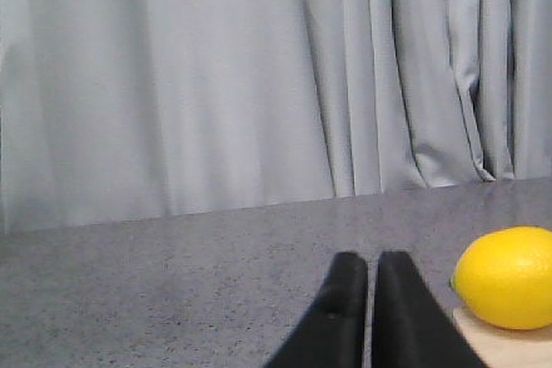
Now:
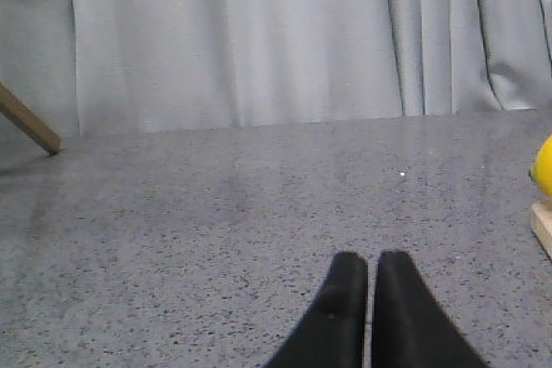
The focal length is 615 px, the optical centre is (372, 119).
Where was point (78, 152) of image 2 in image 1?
[5, 254]
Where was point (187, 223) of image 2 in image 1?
[123, 341]
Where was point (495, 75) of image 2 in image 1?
[419, 155]
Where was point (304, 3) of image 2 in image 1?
[235, 94]
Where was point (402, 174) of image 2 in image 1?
hidden
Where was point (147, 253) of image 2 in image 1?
out of view
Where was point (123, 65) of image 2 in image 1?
[50, 161]
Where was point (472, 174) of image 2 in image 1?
hidden
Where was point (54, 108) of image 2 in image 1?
out of view
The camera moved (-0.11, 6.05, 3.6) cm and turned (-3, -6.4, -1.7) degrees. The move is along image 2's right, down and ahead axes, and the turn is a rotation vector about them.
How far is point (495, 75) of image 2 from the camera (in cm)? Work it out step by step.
In image 1: (419, 155)
Lens distortion: small
Without the rotation = (419, 155) rotated by (3, 6.4, 1.7) degrees = (488, 125)
Parallax in y = 125 - 75 = 50 px
Pixels from centre = 125 - 119 = 6 px
Depth = (focal length · move down - pixels from centre · move ahead) / parallax = (615 · 6.05 - 6 · 3.6) / 50 = (3720.75 - 21.6) / 50 = 3699.15 / 50 = 74.0 cm
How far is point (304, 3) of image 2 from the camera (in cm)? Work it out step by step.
In image 1: (235, 94)
Lens distortion: small
Without the rotation = (235, 94) rotated by (3, 6.4, 1.7) degrees = (307, 59)
Parallax in y = 59 - 3 = 56 px
Pixels from centre = 59 - 119 = -60 px
Depth = (focal length · move down - pixels from centre · move ahead) / parallax = (615 · 6.05 - (-60) · 3.6) / 56 = (3720.75 - (-216)) / 56 = 3936.75 / 56 = 70.3 cm
